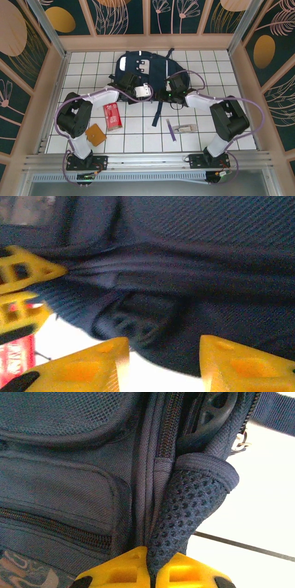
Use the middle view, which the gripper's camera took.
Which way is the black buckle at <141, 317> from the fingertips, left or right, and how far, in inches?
Left 0.4 inches

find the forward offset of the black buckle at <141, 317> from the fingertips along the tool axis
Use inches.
About 0.9 inches

